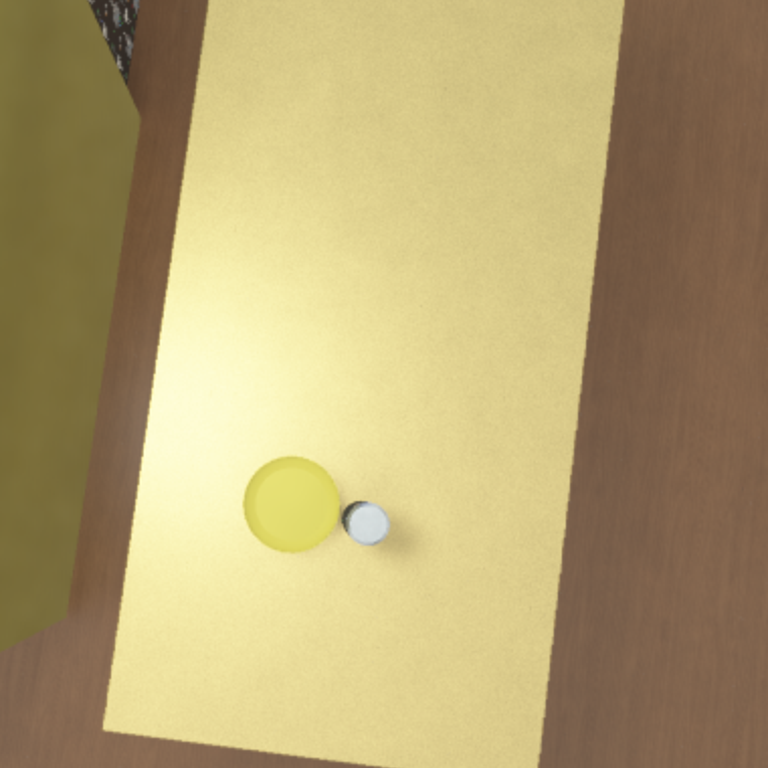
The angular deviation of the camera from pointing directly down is 10 degrees.
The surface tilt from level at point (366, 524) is 0 degrees.
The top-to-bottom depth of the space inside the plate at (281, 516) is 1.1 centimeters.
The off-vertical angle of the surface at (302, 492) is 90 degrees.
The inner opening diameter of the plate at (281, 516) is 13.2 centimeters.
